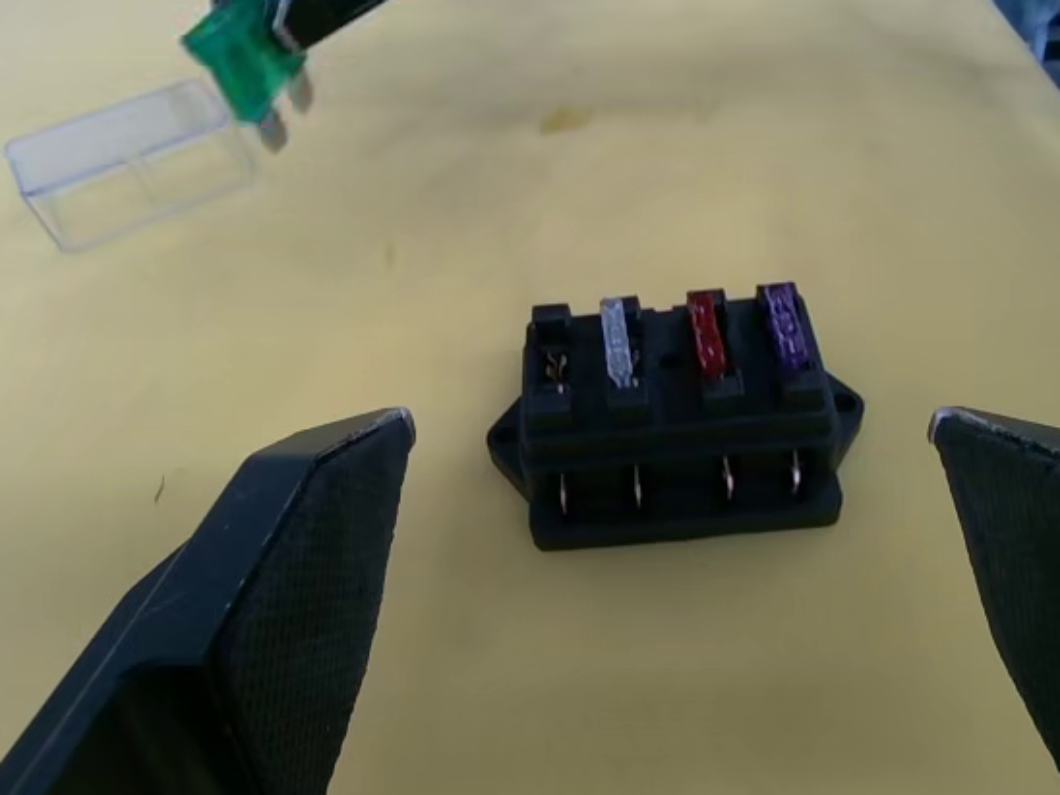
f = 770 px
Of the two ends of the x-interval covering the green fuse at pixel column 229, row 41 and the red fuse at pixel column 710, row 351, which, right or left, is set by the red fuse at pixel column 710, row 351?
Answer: Right
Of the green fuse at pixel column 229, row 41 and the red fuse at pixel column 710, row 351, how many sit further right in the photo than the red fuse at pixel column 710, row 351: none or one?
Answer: None
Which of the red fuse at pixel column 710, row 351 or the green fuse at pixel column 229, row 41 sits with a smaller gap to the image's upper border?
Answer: The green fuse
